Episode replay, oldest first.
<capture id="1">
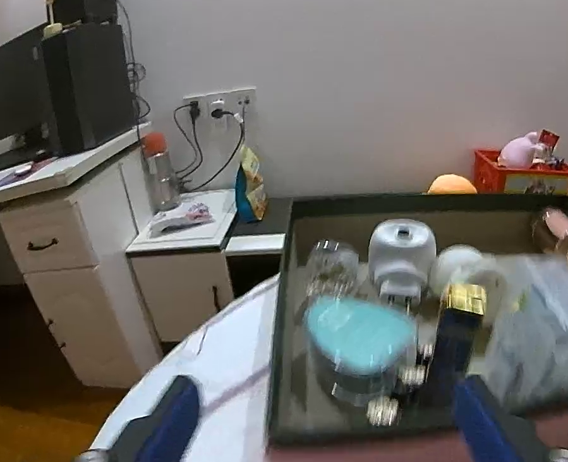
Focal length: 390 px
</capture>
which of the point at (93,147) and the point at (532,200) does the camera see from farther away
The farther one is the point at (93,147).
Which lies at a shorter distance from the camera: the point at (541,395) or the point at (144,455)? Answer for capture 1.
The point at (144,455) is nearer the lens.
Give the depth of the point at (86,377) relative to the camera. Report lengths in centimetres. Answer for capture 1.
Looks like 112.9 cm.
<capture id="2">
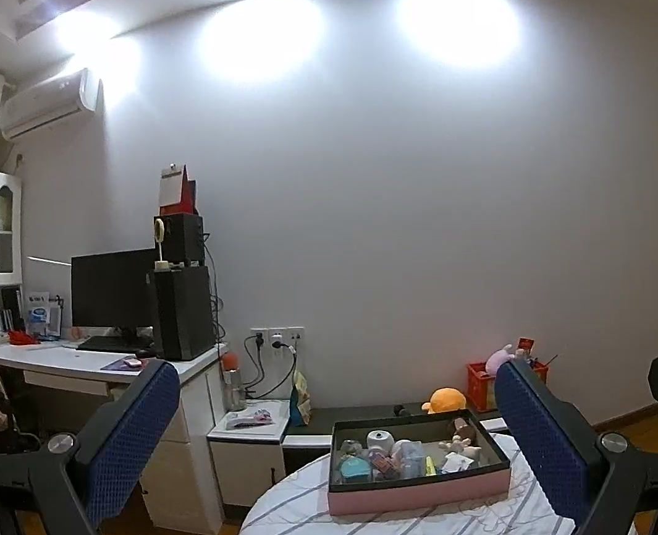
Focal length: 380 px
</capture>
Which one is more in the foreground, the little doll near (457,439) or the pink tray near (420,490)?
Going with the pink tray.
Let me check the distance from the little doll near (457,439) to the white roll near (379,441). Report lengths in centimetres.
That's roughly 14.1 cm.
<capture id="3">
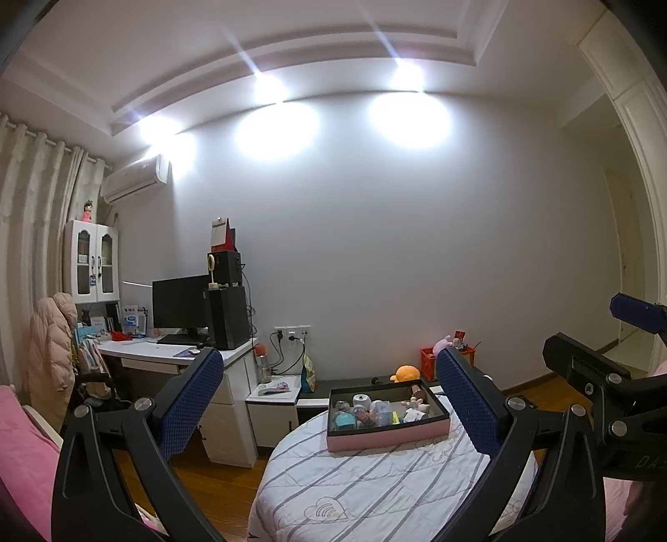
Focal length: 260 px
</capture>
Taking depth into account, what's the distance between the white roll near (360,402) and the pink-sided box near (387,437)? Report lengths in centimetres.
About 15.7 cm apart.
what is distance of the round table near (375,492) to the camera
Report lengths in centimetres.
32.1 cm from the camera.
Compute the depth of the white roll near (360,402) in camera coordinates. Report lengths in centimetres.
About 61.7 cm.
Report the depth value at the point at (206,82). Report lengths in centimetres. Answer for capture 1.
It's 121.5 cm away.
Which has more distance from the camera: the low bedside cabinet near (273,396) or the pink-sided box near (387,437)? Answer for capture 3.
Farther: the low bedside cabinet
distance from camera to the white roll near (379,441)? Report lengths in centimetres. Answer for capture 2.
It's roughly 63.0 cm from the lens.
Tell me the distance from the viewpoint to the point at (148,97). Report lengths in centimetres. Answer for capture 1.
125.1 cm.
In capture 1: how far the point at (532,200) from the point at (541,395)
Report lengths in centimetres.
Estimated: 24.5 cm.
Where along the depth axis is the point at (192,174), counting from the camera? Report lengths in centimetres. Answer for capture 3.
Its depth is about 180.4 cm.
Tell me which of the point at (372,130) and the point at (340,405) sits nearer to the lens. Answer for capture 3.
Should be the point at (340,405).
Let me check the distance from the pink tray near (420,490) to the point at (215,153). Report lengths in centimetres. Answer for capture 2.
The distance is about 166.4 cm.
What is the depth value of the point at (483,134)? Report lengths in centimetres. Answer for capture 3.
Roughly 162.9 cm from the viewpoint.
